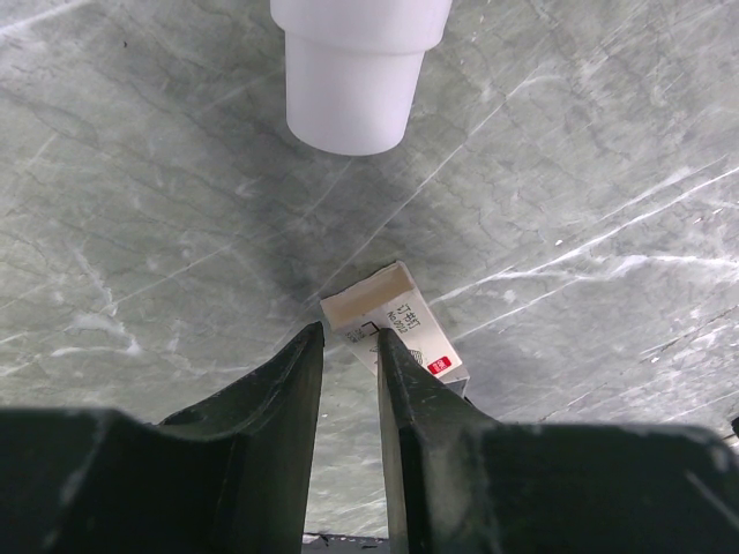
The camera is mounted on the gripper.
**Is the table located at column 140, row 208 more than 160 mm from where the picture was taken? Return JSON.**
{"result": false}

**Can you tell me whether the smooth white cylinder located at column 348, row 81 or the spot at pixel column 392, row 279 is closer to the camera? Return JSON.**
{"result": "smooth white cylinder located at column 348, row 81"}

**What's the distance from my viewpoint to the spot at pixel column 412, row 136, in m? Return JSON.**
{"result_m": 0.120}

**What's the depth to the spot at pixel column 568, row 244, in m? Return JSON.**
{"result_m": 0.171}

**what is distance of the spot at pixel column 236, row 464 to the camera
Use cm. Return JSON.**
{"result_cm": 6.0}

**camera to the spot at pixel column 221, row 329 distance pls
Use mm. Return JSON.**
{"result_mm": 151}

